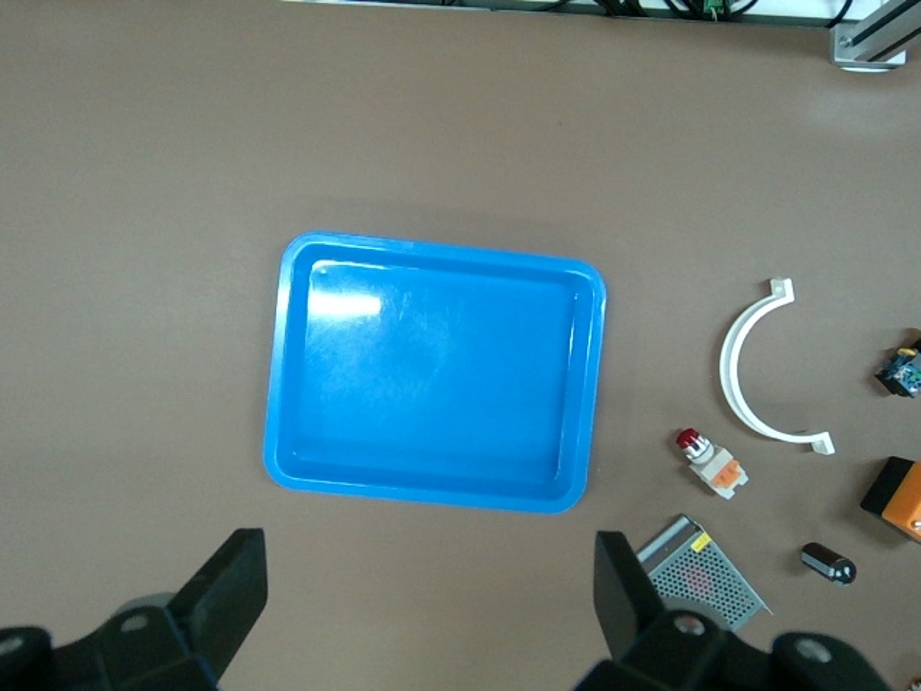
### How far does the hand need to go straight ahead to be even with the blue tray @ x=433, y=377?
43.7cm

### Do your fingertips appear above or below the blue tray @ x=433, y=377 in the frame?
below

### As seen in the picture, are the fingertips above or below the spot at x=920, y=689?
above

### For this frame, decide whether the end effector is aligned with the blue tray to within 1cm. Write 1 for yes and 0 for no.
0

